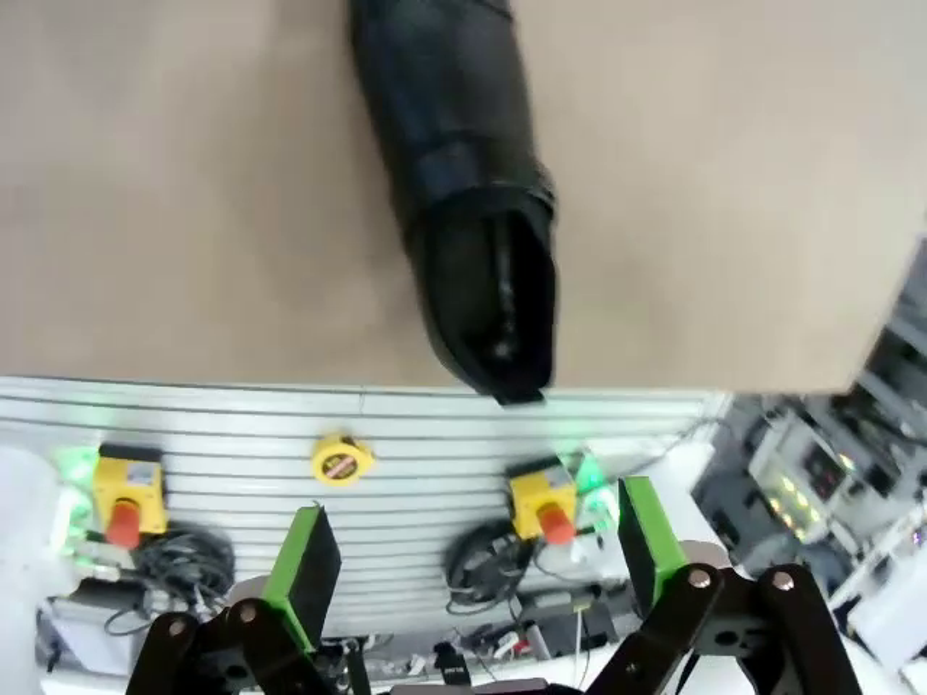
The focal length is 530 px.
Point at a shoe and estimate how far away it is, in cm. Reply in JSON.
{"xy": [467, 204], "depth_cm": 21.0}
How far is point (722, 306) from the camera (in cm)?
41.7
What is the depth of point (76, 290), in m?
0.257
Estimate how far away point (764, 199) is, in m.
0.368
